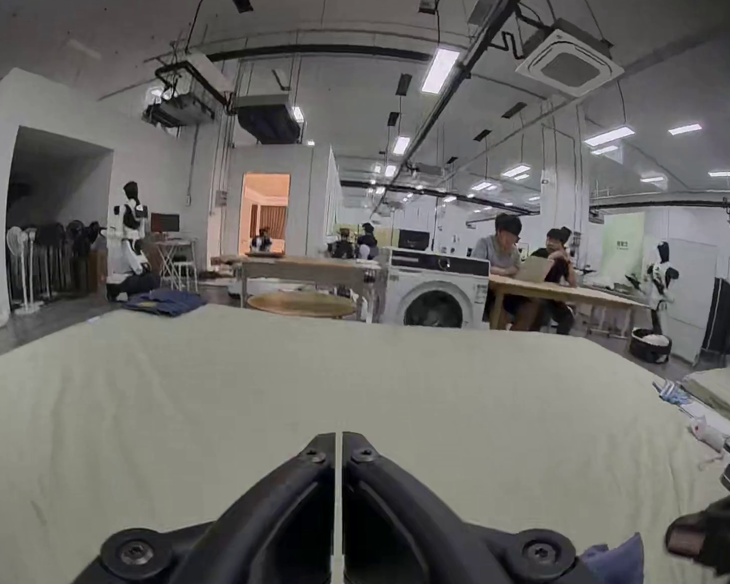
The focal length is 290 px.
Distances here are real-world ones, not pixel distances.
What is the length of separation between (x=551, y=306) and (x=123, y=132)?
248.73 inches

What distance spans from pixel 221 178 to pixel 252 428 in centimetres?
652.9

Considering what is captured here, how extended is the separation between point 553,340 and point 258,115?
5649 millimetres

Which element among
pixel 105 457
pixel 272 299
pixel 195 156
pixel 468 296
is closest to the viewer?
pixel 105 457

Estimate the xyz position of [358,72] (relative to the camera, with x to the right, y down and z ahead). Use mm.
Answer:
(-10, -5270, 5617)

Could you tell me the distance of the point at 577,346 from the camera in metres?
0.98

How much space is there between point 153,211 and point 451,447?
5.91 m

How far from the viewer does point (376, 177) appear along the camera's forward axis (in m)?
8.25

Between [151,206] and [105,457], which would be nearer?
[105,457]

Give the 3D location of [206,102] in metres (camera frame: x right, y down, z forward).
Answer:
(-3.129, -4.003, 4.488)

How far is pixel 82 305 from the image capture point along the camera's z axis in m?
2.41

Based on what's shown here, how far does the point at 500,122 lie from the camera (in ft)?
24.12

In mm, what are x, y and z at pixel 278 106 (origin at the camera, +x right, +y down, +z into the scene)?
(-1469, -3391, 4358)

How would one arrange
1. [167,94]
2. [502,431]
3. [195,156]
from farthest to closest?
[195,156], [167,94], [502,431]

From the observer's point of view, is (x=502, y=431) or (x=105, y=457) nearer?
(x=105, y=457)

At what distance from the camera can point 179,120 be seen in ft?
14.26

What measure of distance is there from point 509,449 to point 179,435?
48.5cm

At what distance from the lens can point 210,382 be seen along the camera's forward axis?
45.9cm

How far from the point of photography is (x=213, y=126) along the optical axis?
4926mm

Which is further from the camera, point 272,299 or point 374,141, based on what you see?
point 374,141

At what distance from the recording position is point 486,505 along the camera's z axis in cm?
25.9

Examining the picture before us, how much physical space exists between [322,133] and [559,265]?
776.4cm

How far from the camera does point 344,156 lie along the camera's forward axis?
8050 mm
